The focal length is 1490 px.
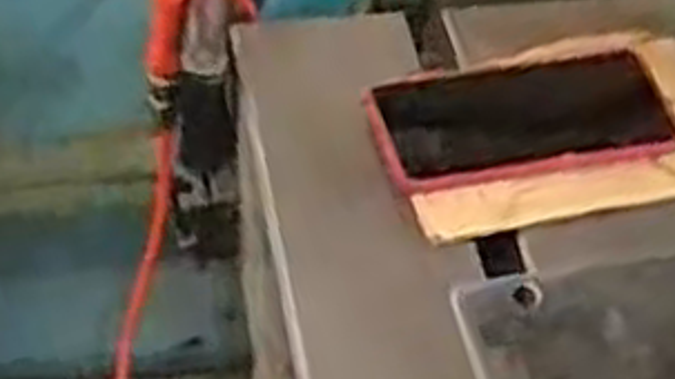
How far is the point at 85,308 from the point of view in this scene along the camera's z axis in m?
1.569

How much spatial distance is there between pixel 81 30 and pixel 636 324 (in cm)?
75.7

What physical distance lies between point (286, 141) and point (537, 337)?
295 millimetres

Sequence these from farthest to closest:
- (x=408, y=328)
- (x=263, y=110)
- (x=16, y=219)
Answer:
1. (x=16, y=219)
2. (x=263, y=110)
3. (x=408, y=328)

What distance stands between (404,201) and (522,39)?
160mm

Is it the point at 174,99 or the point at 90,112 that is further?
the point at 90,112

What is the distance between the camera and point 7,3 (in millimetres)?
1224

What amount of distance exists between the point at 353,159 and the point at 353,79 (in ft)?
0.198

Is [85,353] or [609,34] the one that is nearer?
[609,34]

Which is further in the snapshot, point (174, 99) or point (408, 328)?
point (174, 99)

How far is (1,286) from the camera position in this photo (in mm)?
1538

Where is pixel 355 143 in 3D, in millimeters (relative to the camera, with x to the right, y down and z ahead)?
(10, -26, 849)

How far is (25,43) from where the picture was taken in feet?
4.160

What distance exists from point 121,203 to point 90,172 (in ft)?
0.158

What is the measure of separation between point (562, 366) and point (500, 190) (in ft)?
0.729

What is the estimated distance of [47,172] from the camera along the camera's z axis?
1.391 m

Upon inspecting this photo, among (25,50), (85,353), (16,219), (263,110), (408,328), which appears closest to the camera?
(408,328)

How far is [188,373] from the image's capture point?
68.14 inches

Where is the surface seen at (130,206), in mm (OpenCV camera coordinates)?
(-199, 16, 1426)

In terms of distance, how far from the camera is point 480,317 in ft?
1.968

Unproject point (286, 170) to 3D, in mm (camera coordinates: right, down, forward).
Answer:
(-29, -11, 857)

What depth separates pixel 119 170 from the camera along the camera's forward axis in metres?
1.390

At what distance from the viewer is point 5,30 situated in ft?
4.117
